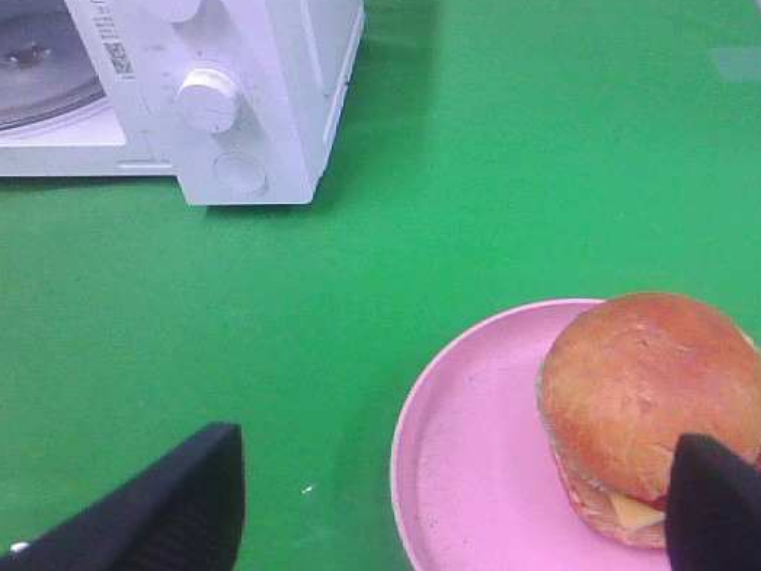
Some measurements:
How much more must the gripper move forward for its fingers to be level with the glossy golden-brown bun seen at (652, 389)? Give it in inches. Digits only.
6.6
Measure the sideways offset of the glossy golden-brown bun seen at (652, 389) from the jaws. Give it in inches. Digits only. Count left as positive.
-3.3
